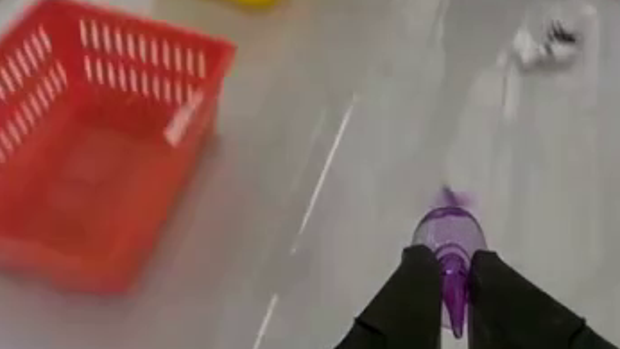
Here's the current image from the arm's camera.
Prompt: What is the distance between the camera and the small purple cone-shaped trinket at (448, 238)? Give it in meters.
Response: 0.106 meters.

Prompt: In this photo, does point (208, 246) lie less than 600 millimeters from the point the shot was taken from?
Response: Yes.

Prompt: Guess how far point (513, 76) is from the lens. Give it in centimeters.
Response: 42.6 centimeters.

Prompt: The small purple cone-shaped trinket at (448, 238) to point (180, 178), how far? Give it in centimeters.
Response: 23.6 centimeters.

